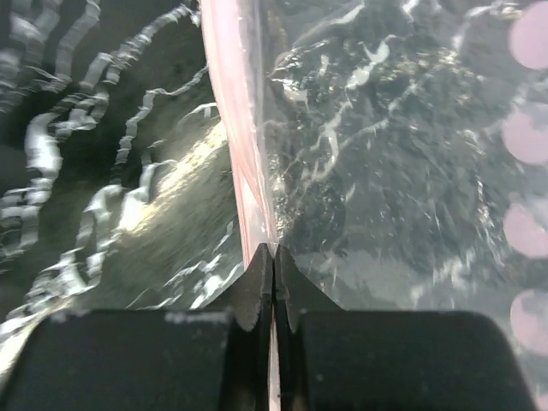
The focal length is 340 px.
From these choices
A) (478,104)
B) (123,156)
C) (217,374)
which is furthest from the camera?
(123,156)

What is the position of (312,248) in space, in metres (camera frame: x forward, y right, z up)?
(0.190, 0.020, -0.022)

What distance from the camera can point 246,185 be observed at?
0.614 ft

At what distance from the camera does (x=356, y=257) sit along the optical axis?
0.618 ft

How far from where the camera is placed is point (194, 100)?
0.19 metres

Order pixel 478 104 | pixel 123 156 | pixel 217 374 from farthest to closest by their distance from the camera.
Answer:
pixel 123 156 > pixel 478 104 > pixel 217 374

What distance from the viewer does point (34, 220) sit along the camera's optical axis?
20.4 centimetres

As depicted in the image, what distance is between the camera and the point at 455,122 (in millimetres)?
175

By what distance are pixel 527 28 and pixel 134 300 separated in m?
0.26

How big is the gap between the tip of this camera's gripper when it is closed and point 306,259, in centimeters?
4.7

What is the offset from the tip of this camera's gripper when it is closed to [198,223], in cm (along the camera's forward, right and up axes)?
(4.5, -4.4, 1.1)

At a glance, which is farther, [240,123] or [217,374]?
[240,123]

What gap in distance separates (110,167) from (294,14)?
0.440ft

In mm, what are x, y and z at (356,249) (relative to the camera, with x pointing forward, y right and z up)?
(188, 44, -23)

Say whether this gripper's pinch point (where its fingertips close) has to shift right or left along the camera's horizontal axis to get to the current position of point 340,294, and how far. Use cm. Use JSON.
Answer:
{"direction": "right", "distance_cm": 3.8}

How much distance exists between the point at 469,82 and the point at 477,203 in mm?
63

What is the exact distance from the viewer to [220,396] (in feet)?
0.11

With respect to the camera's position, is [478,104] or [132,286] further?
[132,286]

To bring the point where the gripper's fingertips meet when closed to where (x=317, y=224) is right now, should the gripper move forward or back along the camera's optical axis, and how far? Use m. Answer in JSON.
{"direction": "forward", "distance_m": 0.039}

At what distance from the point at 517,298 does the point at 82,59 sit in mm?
279

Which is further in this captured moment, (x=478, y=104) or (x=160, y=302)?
(x=160, y=302)

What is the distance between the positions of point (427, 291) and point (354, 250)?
0.154 ft

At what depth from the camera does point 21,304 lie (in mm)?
212

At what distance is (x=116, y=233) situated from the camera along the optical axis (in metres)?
0.20

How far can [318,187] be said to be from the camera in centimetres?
18.6

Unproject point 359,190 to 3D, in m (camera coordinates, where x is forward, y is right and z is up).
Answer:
(0.184, 0.045, 0.010)

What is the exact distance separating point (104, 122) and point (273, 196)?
0.353 ft
